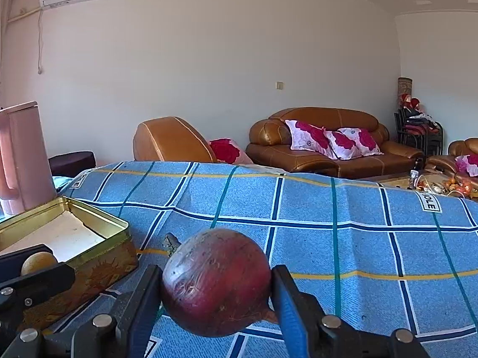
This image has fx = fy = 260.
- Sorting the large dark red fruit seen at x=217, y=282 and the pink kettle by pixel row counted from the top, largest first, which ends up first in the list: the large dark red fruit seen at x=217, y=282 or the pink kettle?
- The large dark red fruit.
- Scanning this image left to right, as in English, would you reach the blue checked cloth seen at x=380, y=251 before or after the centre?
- After.
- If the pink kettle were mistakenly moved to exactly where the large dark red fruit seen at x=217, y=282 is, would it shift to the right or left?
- Right.
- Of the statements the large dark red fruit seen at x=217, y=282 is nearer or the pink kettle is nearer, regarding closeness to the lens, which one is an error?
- The pink kettle is nearer.
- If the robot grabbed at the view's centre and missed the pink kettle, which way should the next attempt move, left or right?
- Left.
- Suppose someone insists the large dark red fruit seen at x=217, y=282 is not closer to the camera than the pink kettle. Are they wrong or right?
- Wrong.
